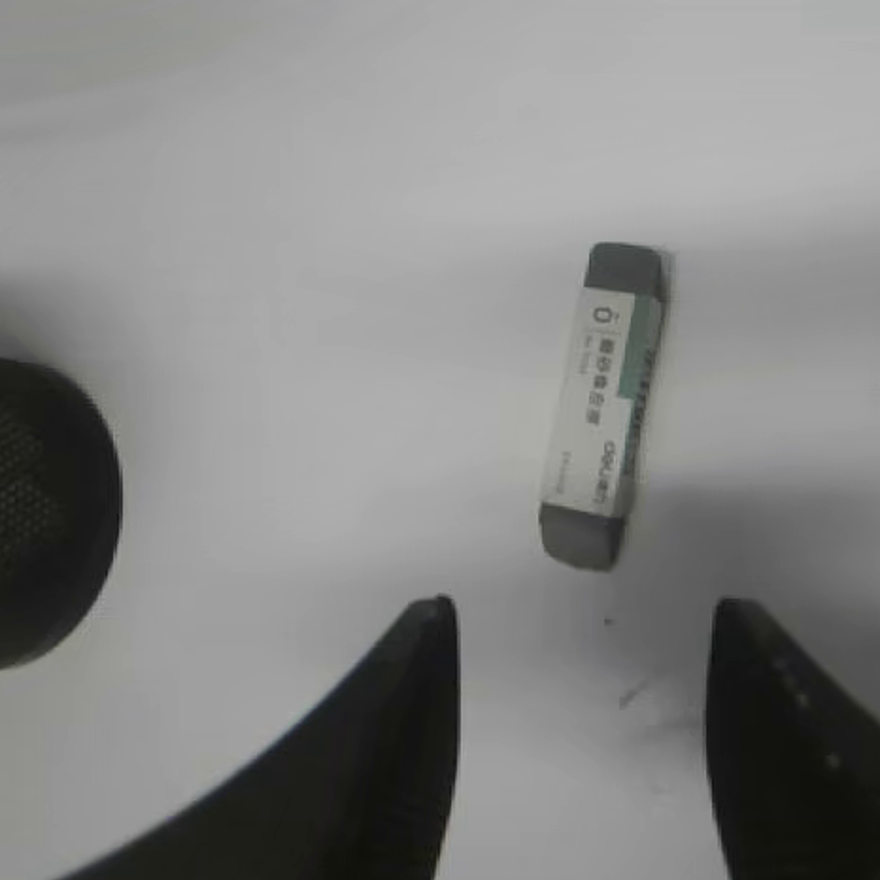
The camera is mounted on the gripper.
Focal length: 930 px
> I need to line up with the eraser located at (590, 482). How far sideways?
right 3 mm
> The eraser: still ahead of the fingertips after they advance 100 mm in the direction they face? Return a boolean.
false
